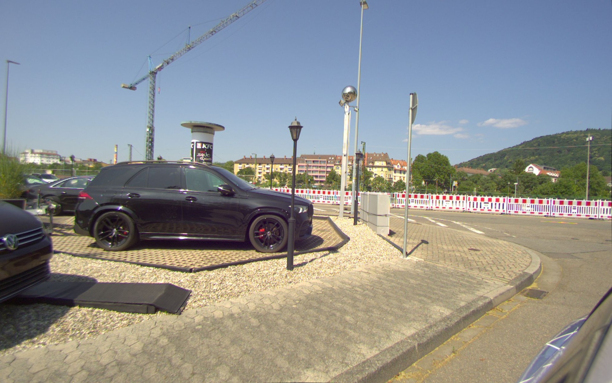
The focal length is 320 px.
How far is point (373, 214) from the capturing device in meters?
9.17

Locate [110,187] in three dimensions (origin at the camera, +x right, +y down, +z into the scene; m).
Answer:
(-3.77, -0.01, 6.23)

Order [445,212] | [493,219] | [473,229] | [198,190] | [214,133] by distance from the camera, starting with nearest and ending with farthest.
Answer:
1. [198,190]
2. [473,229]
3. [493,219]
4. [214,133]
5. [445,212]

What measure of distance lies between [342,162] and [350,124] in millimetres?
1313

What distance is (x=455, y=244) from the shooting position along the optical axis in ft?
26.2

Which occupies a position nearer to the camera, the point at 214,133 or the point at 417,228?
the point at 417,228

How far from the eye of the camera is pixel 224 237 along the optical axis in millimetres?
6206

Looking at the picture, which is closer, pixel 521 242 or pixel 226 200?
pixel 226 200

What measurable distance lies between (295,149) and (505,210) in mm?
19212

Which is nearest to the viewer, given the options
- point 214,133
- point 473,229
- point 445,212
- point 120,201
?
point 120,201

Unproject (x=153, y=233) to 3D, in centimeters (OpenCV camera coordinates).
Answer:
(-291, 86, 621)

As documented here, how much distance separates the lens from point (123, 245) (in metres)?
6.06

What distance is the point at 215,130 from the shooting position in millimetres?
18840

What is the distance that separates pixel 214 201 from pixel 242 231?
0.79 m

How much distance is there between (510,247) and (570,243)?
2996 mm

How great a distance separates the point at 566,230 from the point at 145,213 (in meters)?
14.6

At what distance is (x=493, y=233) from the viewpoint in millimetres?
11611

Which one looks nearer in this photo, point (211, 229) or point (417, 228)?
point (211, 229)

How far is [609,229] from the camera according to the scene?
1260 centimetres

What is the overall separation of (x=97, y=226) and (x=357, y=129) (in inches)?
469

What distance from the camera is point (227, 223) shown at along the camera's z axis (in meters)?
6.13

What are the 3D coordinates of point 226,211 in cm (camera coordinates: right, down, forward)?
(-149, 44, 624)

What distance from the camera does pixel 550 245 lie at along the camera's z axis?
8.99m
